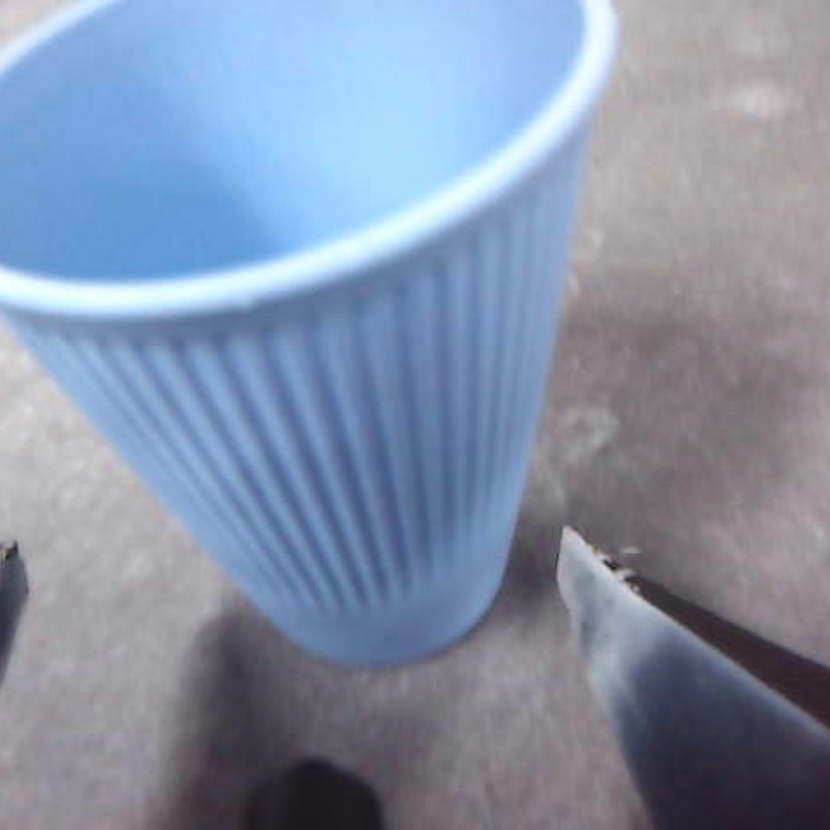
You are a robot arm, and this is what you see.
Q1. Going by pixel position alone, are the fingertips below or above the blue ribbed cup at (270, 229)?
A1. below

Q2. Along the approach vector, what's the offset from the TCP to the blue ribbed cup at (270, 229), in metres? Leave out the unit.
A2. 0.022

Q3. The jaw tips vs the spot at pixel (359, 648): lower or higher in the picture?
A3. higher

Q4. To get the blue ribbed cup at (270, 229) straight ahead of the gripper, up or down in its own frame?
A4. up

